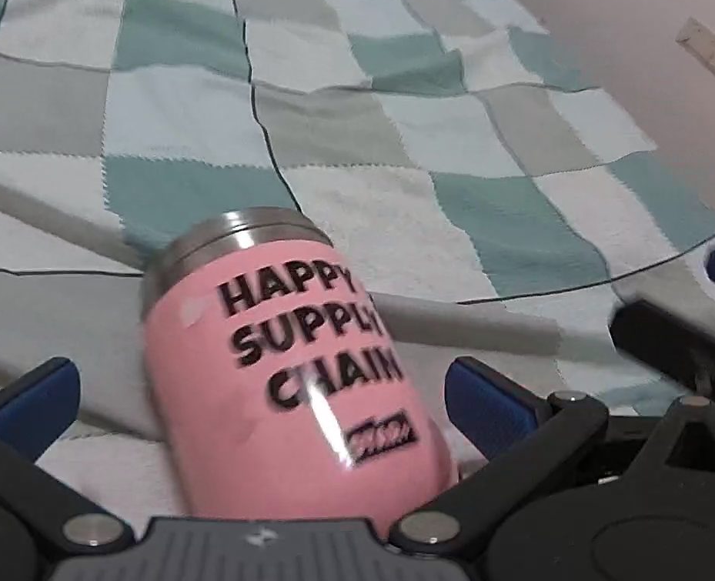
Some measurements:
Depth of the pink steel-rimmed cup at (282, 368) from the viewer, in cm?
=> 16.1 cm.
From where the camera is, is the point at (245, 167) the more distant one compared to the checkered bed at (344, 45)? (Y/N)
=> N.
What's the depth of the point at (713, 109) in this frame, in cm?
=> 128.0 cm.
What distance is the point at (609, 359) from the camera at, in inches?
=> 12.3 in.
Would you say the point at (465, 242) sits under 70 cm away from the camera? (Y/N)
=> Y.
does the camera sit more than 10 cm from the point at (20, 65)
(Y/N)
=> Y.
